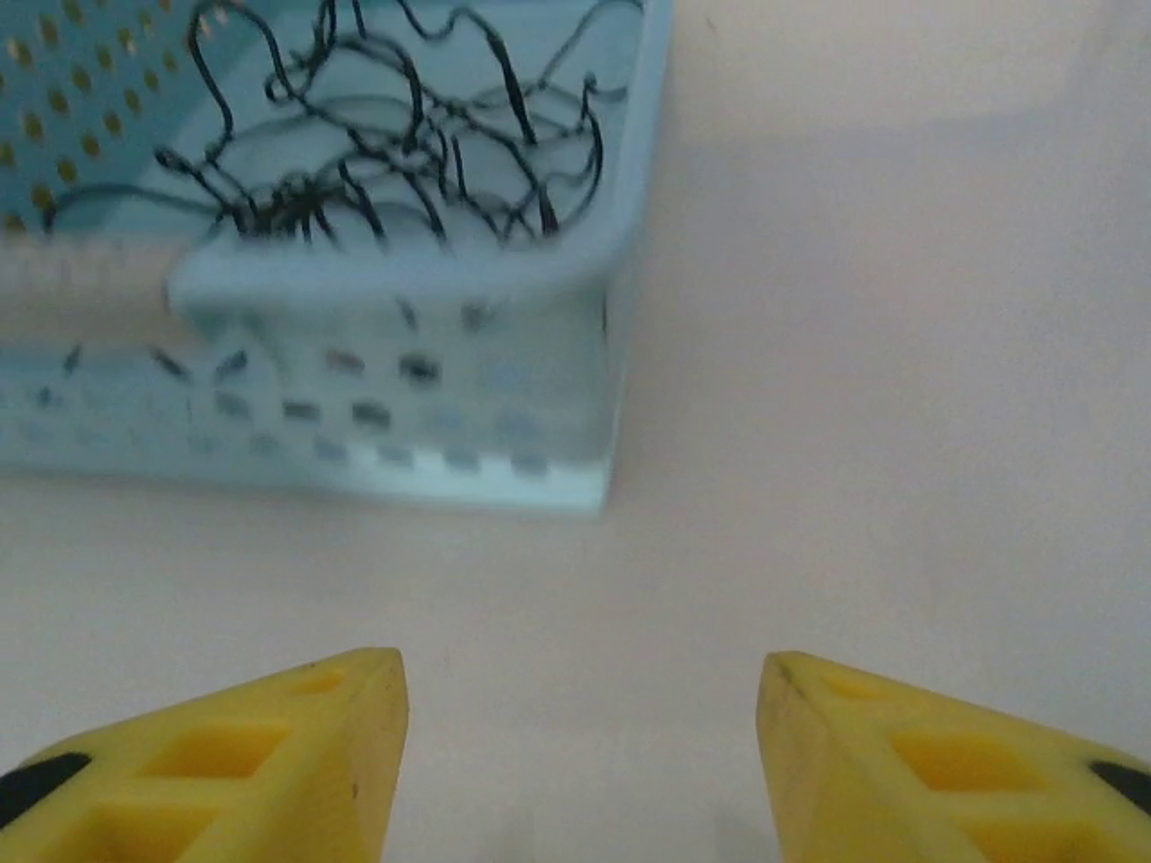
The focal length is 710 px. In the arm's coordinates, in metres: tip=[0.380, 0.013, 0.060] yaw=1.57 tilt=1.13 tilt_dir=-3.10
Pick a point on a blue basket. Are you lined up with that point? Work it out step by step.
Blue basket: at (421, 369)
Spot straight below the gripper: (602, 768)
Offset right in the picture ≈ -0.027 m
Offset up in the picture ≈ 0.051 m
Picture right, in the arm's axes = (cos(yaw), sin(yaw)) = (cos(1.57), sin(1.57)) = (0.001, 1.000)
Picture up, in the arm's axes = (-sin(yaw), cos(yaw)) = (-1.000, 0.001)
Move = offset right × picture right + offset up × picture up = -0.027 × (0.001, 1.000) + 0.051 × (-1.000, 0.001) = (-0.051, -0.027) m
Target = tip + move = (0.380, 0.013) + (-0.051, -0.027) = (0.329, -0.014) m
Length of the move = √((-0.051)² + (-0.027)²) = 0.058 m
Lined up (within 0.02 m)? 0.058 ≥ 0.02, so no
